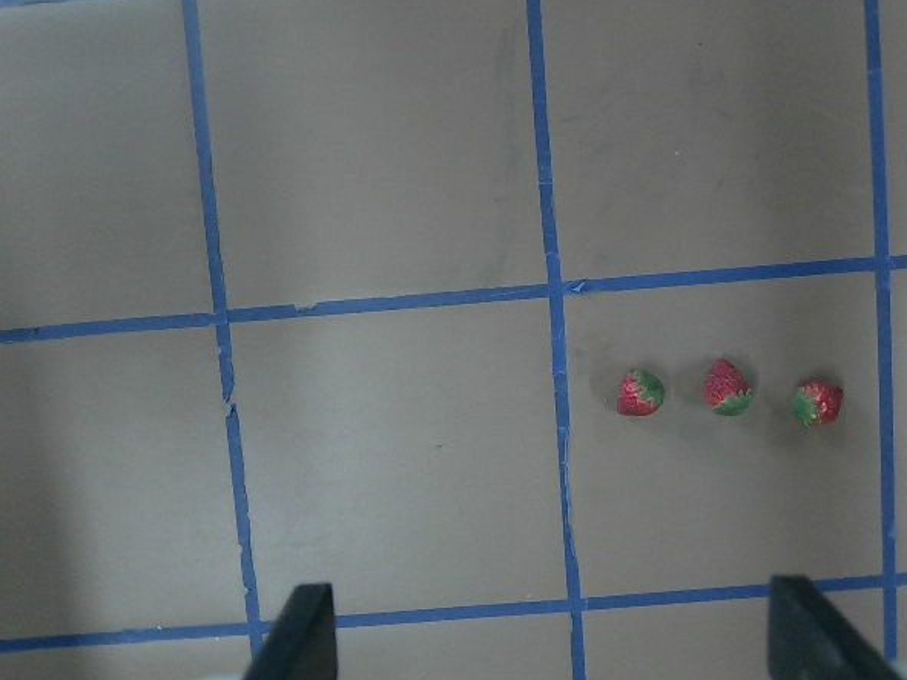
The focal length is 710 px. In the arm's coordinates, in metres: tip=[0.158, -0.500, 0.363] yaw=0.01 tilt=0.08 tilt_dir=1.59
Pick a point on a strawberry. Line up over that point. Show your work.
Strawberry: pixel (728, 392)
Spot straight below the gripper: (516, 405)
Offset right in the picture ≈ 0.146 m
Offset up in the picture ≈ 0.011 m
Picture right, in the arm's axes = (cos(yaw), sin(yaw)) = (cos(0.01), sin(0.01)) = (1.000, 0.010)
Picture up, in the arm's axes = (-sin(yaw), cos(yaw)) = (-0.010, 1.000)
Move = offset right × picture right + offset up × picture up = 0.146 × (1.000, 0.010) + 0.011 × (-0.010, 1.000) = (0.146, 0.012) m
New position = tip + move = (0.158, -0.500) + (0.146, 0.012) = (0.304, -0.488) m
Distance to move = √(0.146² + 0.012²) = 0.146 m
Already lined up (within 0.02 m)? 0.146 ≥ 0.02, so no
